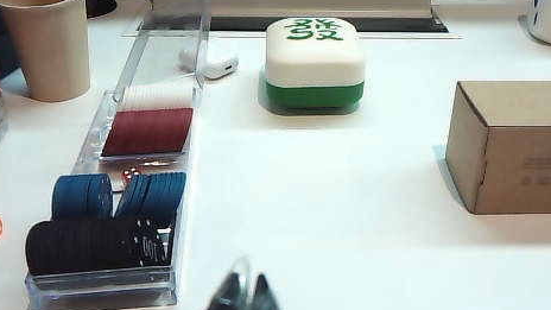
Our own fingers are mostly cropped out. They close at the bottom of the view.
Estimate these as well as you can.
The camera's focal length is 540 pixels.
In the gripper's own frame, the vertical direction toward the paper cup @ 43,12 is down.
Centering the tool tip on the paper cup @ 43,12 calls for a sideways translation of 20.1 cm to the left.
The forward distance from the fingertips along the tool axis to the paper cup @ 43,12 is 34.5 cm.
